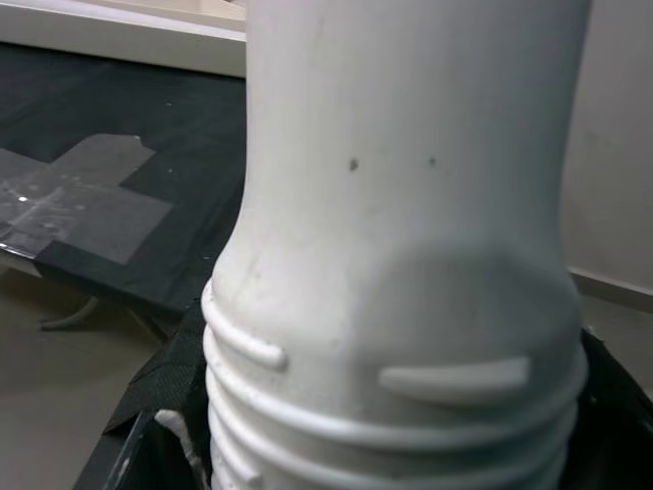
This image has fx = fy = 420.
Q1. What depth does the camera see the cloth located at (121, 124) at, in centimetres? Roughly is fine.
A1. 35 cm

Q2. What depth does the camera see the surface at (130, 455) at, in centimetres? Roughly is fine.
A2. 6 cm

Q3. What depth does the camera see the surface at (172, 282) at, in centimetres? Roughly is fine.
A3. 24 cm

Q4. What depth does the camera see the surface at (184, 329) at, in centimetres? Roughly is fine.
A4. 7 cm

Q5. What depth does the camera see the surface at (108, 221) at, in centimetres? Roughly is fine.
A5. 27 cm

